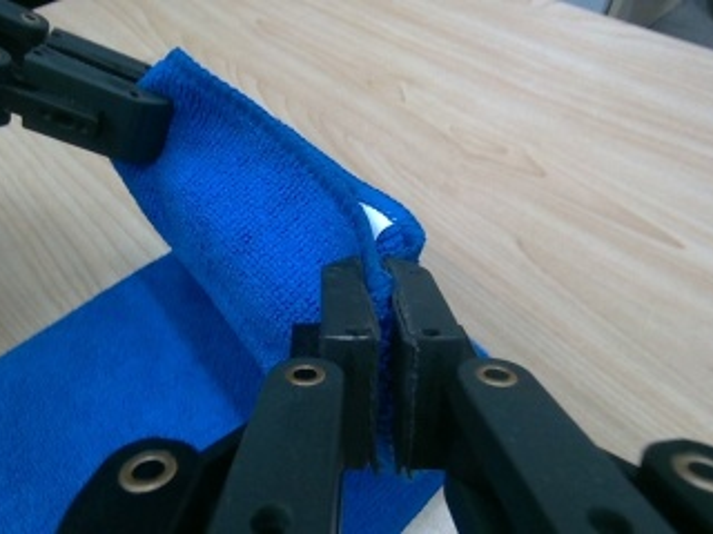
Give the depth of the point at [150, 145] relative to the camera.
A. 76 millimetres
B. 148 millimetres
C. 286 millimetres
B
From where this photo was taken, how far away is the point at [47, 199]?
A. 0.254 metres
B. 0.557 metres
A
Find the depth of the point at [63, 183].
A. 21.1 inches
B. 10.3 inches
B
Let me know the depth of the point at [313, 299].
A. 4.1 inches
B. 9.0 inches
A
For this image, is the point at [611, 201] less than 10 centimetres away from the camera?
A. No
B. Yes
A
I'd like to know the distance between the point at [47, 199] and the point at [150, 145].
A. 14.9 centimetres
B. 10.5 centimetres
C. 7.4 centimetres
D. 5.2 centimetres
A
